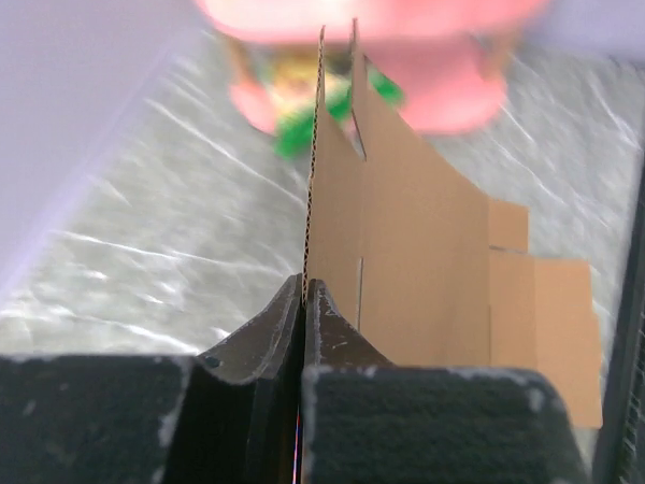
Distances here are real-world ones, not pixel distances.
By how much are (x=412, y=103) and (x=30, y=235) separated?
55.5 cm

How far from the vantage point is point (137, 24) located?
1.944 ft

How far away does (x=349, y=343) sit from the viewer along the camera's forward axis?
3.47 inches

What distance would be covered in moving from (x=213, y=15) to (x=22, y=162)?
29.2cm

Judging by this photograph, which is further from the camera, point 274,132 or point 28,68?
point 274,132

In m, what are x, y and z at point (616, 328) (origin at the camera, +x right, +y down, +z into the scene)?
(0.344, 0.101, 0.487)

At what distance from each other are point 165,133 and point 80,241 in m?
0.203

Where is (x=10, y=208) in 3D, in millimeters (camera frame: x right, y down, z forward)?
(-385, -42, 514)

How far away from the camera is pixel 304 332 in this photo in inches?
4.01

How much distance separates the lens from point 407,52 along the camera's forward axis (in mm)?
652

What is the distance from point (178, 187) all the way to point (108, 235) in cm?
11.6

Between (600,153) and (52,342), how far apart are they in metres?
0.776

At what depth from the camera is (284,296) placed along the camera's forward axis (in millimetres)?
122

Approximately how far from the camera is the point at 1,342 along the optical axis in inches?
20.76

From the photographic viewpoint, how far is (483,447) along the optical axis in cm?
3.0

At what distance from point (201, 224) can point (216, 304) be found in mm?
120

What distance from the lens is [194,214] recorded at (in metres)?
0.588

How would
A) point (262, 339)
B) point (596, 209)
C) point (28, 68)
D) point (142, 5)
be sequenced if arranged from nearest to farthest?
point (262, 339) → point (28, 68) → point (596, 209) → point (142, 5)

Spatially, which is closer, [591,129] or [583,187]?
[583,187]

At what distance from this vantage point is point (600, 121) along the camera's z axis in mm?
611

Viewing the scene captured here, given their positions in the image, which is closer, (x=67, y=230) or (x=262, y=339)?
(x=262, y=339)

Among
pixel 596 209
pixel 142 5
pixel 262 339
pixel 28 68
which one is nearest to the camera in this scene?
pixel 262 339

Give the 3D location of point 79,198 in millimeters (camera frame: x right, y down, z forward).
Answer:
(-352, -63, 604)
